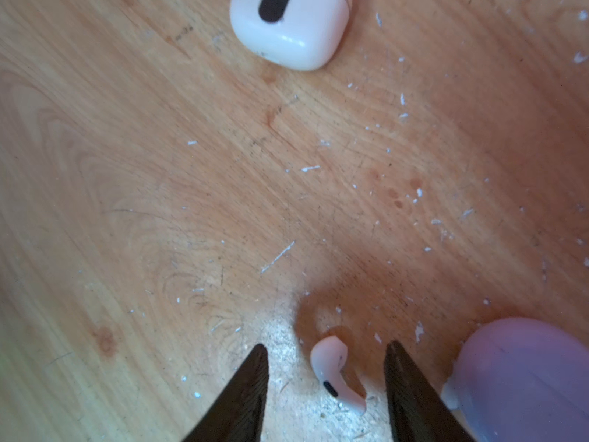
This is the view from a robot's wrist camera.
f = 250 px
After spinning the image a full circle, would the lilac case @ (533, 378) lie left or right of centre? -> Right
Would the horizontal pixel coordinate of the centre be larger than that of the lilac case @ (533, 378)? -> No
